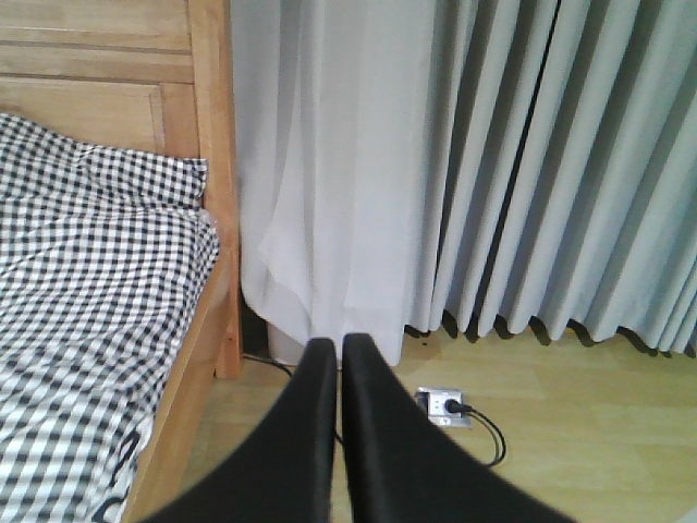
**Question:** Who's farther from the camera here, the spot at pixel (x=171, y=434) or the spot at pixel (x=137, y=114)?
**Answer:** The spot at pixel (x=137, y=114).

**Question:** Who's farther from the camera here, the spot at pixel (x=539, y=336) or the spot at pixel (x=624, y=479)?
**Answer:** The spot at pixel (x=539, y=336).

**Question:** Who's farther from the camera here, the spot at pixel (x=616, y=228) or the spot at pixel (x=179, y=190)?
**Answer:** The spot at pixel (x=616, y=228).

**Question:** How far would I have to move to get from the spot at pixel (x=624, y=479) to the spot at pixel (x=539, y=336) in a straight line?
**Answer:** 47.6 centimeters.

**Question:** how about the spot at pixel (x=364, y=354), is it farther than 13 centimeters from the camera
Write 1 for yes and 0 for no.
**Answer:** 0

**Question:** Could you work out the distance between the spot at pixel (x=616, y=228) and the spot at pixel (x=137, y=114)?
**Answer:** 119.6 centimeters.

